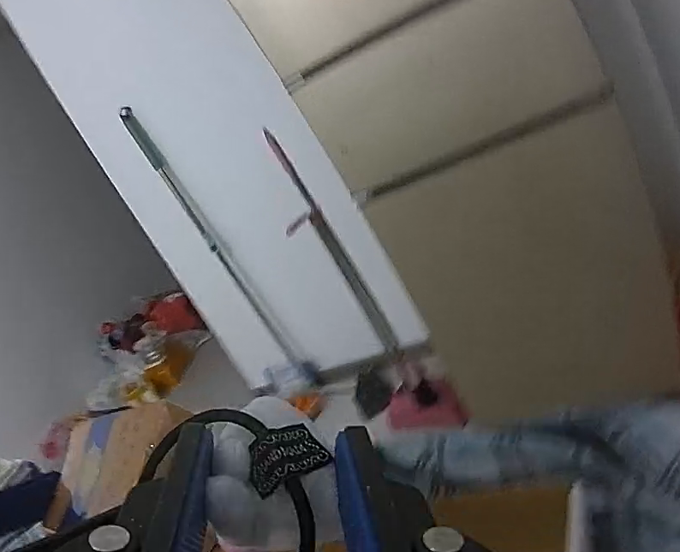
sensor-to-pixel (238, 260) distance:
1.79 m
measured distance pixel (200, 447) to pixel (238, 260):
1.72 m
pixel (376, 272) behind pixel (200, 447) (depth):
1.51 m
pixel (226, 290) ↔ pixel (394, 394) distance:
0.71 m
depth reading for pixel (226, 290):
1.86 m
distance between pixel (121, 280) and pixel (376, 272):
2.21 m
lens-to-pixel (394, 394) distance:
1.59 m
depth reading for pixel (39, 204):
2.80 m
